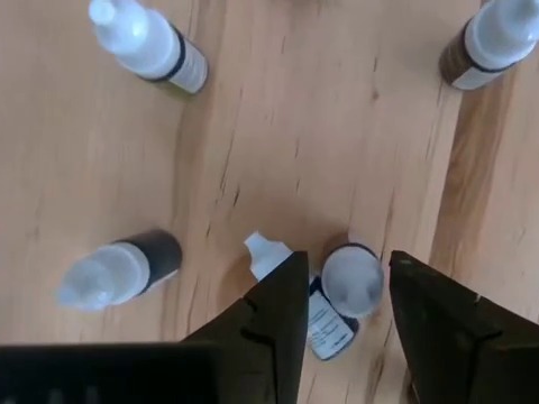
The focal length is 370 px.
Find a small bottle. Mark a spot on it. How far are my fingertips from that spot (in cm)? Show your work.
Where the fingertips would meet: pixel (353, 265), depth ≈ 10.9 cm
Small bottle: pixel (130, 264), depth ≈ 10.5 cm
Ahead = object depth − fingertip depth = 10.5 − 10.9 = -0.4 cm
Right of the fingertips ≈ -6.4 cm
Down from the fingertips ≈ -0.1 cm
Straight-line distance = √(ahead² + right² + down²) = √((-0.4)² + (-6.4)² + (-0.1)²) = 6.4 cm
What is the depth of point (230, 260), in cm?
13.6
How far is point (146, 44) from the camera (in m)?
0.095
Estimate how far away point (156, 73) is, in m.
0.105
